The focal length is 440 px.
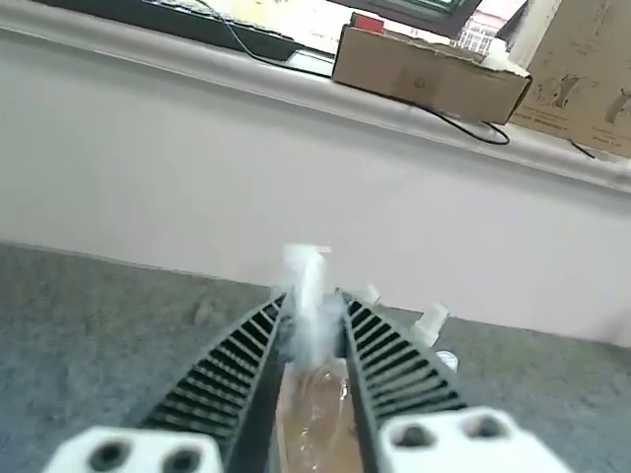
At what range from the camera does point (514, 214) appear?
1.848 feet

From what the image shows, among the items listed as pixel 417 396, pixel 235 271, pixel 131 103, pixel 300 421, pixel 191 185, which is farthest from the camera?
pixel 235 271

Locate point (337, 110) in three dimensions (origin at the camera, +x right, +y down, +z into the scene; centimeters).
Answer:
(2.4, -13.2, 47.1)

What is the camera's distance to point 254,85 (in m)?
0.454

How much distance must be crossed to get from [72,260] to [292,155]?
0.910 feet

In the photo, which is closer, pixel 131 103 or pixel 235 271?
pixel 131 103

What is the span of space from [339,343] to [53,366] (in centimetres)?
36.7

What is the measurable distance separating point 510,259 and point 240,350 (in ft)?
1.838

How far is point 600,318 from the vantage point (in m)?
0.660

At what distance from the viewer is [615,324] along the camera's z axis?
66.8cm

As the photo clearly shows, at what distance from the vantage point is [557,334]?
2.128 feet

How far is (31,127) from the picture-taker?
45.5 cm

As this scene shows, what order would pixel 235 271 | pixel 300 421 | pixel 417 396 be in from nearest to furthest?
pixel 417 396
pixel 300 421
pixel 235 271

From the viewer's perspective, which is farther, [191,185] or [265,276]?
[265,276]

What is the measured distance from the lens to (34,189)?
0.483 m

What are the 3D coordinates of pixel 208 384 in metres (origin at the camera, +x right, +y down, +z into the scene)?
(-0.023, 0.031, 0.095)

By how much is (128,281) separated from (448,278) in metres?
0.399

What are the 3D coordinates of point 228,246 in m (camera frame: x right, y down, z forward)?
(-0.105, 0.013, 0.540)

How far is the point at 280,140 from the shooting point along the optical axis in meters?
0.488

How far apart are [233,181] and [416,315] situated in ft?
0.989

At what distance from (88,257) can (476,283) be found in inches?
19.38

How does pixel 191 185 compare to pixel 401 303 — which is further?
pixel 401 303

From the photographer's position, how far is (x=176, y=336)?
456 mm
